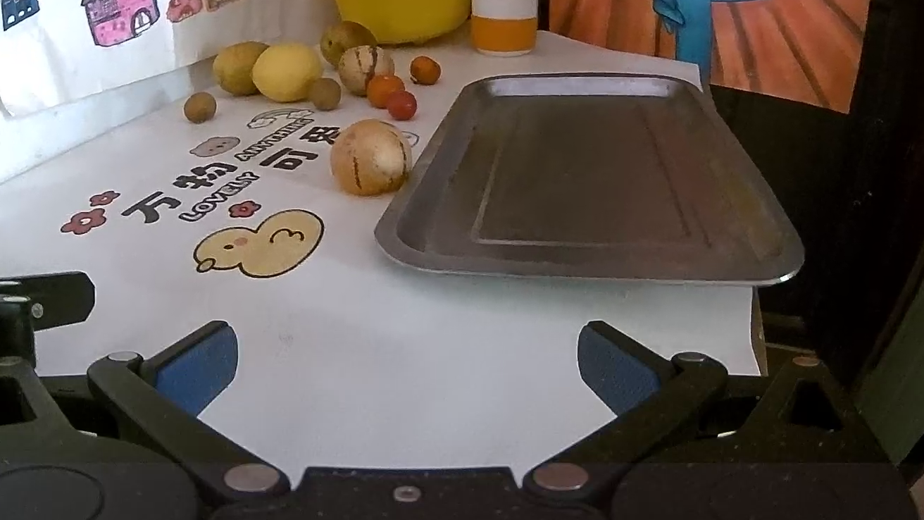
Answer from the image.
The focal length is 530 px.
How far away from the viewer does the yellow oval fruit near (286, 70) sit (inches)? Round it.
17 in

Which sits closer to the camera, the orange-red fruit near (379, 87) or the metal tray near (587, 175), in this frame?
The metal tray

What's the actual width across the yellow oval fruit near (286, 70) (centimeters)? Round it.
6 cm

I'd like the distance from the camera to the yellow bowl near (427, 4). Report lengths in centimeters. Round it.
59 cm

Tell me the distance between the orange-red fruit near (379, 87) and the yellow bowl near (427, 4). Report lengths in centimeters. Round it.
21 cm

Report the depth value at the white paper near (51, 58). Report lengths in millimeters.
346 mm

